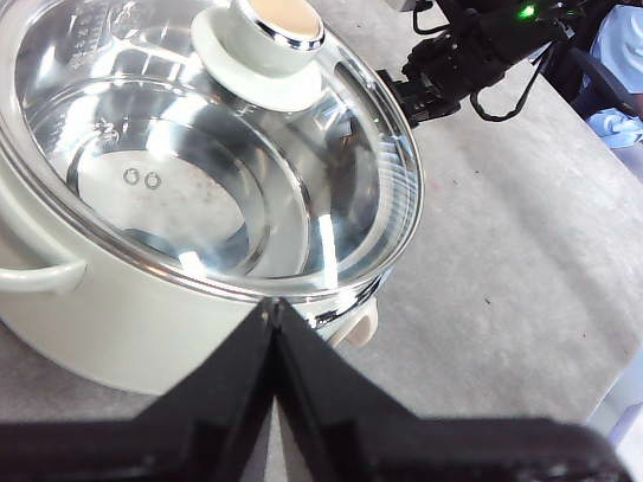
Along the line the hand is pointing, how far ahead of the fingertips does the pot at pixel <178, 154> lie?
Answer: 294mm
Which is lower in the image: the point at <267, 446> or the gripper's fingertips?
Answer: the point at <267, 446>
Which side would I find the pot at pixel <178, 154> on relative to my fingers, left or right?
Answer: left
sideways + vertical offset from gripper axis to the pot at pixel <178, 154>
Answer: left: 73mm / down: 34mm
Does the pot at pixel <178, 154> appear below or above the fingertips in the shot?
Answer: above
